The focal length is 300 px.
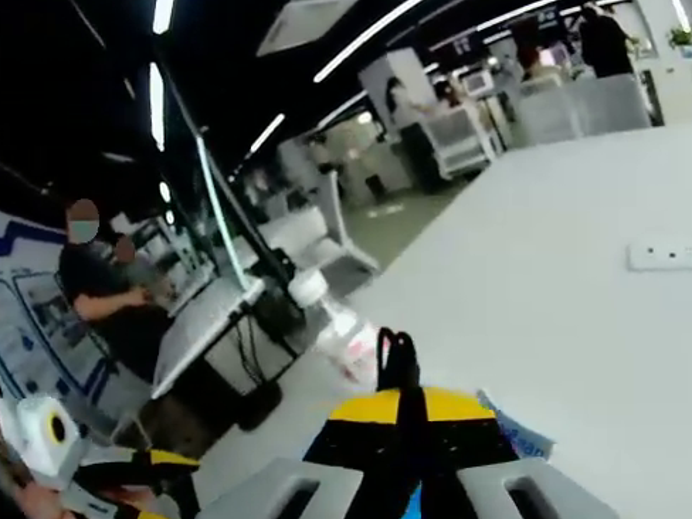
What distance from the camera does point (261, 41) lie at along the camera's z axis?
241.0 centimetres

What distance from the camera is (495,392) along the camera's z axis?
244 millimetres

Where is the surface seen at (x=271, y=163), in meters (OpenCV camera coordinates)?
(-1.274, -1.556, 4.722)

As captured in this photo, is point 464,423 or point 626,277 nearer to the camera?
point 464,423

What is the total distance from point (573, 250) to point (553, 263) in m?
0.04

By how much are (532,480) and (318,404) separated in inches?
14.78

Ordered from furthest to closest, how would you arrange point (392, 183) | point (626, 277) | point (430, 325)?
1. point (392, 183)
2. point (430, 325)
3. point (626, 277)

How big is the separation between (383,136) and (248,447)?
4.34 m

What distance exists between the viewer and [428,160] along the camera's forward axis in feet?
10.35

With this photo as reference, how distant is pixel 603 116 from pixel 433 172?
2.72 m

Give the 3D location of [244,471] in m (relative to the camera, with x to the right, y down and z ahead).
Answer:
(-0.157, 0.290, 0.326)

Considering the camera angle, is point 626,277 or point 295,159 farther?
point 295,159

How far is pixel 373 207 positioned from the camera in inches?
170.13

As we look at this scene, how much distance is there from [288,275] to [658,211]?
67.1 centimetres

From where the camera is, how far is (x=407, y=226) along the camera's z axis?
2994mm

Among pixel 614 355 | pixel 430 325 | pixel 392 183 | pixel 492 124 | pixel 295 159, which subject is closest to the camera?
pixel 614 355

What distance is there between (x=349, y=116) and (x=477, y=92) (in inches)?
87.37

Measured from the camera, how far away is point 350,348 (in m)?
0.26

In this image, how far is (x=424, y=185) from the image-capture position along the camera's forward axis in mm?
3405

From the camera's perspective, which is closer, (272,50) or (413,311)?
(413,311)

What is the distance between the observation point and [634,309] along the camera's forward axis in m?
0.20

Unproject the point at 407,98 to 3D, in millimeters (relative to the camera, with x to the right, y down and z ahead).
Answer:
(633, -1821, 3001)

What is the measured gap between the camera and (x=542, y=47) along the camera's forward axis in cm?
192.9
